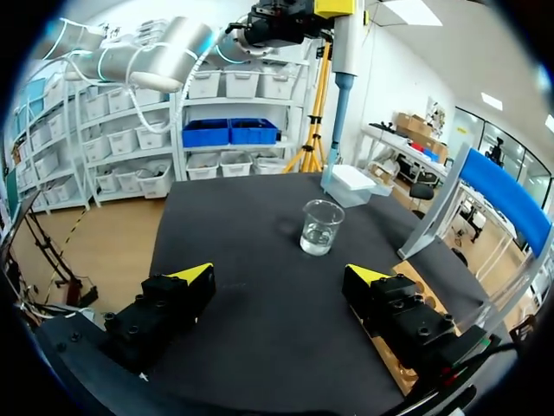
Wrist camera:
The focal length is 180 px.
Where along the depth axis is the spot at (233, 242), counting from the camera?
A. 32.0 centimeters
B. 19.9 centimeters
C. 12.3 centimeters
A

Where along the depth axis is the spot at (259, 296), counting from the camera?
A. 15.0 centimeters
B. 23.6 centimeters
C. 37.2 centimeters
B

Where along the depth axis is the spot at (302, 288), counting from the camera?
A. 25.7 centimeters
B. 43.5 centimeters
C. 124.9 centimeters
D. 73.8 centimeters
A

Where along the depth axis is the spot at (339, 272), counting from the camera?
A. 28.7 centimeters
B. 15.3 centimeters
A

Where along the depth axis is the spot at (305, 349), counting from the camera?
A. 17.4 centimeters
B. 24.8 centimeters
A

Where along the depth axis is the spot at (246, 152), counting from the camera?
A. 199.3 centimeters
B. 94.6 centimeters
A

